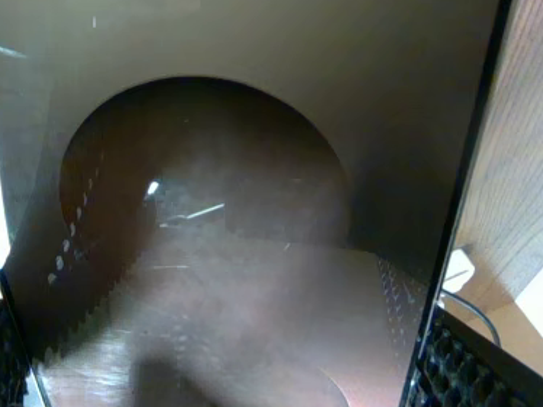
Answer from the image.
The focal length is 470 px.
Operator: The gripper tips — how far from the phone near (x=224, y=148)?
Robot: 41 millimetres
